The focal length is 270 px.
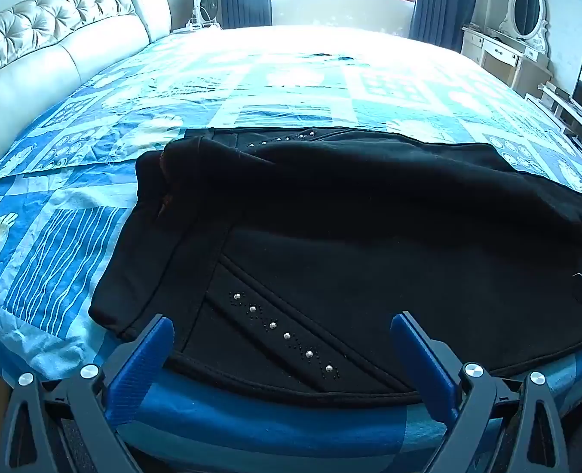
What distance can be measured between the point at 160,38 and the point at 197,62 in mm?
924

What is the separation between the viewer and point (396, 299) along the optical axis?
0.587 feet

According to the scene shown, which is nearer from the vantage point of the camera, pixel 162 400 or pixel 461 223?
pixel 162 400

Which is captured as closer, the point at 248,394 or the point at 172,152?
the point at 248,394

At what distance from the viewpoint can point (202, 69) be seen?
0.59m

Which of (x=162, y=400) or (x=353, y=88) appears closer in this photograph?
(x=162, y=400)

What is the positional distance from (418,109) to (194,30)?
1.71 metres

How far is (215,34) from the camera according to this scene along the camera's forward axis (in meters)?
1.05

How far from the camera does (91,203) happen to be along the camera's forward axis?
25.7 cm

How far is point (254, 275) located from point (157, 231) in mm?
102

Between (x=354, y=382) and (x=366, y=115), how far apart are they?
38.1cm

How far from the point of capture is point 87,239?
226mm

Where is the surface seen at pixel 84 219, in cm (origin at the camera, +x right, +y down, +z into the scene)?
(-24.5, -2.1, 24.4)

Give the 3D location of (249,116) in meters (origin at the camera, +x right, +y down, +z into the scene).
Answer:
(-0.064, -0.185, 0.376)

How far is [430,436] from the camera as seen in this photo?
12.1 centimetres

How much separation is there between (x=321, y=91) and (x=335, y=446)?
0.51m

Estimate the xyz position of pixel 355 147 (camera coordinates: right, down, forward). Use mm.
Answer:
(61, -84, 236)

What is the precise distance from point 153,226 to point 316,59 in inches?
25.39

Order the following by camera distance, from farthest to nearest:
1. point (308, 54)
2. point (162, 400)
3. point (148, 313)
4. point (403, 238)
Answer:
point (308, 54)
point (403, 238)
point (148, 313)
point (162, 400)

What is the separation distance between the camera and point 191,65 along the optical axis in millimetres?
633

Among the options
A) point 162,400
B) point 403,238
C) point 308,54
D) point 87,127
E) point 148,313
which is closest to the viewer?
point 162,400

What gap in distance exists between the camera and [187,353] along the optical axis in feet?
0.50

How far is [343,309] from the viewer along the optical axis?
174 mm
